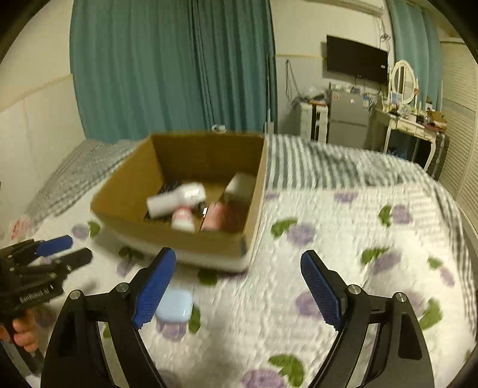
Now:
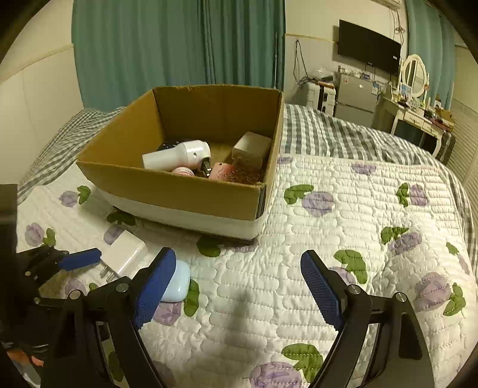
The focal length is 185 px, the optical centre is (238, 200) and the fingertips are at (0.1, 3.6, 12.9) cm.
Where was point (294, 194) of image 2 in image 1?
[280, 227]
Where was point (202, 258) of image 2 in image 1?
[202, 286]
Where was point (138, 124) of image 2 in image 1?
[139, 169]
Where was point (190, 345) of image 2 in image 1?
[194, 356]
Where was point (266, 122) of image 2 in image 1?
[251, 165]
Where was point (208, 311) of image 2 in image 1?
[208, 330]
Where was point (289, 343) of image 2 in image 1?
[274, 353]
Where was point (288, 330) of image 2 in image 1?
[273, 343]
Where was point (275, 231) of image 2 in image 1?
[263, 262]
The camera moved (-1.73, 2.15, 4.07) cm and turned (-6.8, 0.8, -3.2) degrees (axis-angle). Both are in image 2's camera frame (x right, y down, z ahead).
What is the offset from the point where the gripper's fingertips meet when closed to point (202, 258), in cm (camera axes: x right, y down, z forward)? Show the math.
In image 1: (202, 286)
Lens distortion: small
Corrected for the turn = (202, 286) rotated by (6.8, -0.8, 3.2) degrees = (197, 259)
Parallax in x = 197 - 202 = -5 px, too small to triangulate
Depth by eye ≈ 19.5 cm
Right of the camera ≈ -4.0 cm
Down from the camera ≈ 6.4 cm
From the fingertips = (right, down, depth) - fingertips = (-4.0, 6.4, 19.5) - (0.1, 3.6, 12.9) = (-4.1, 2.8, 6.6) cm
Between the fingers? no
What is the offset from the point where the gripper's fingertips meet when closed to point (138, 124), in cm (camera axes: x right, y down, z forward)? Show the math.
In image 1: (139, 169)
Lens distortion: too large to triangulate
Depth by eye ≈ 24.8 cm
Right of the camera ≈ -16.2 cm
Down from the camera ≈ -12.4 cm
From the fingertips = (right, down, depth) - fingertips = (-16.2, -12.4, 24.8) - (0.1, 3.6, 12.9) = (-16.3, -16.0, 11.9) cm
Between the fingers? no
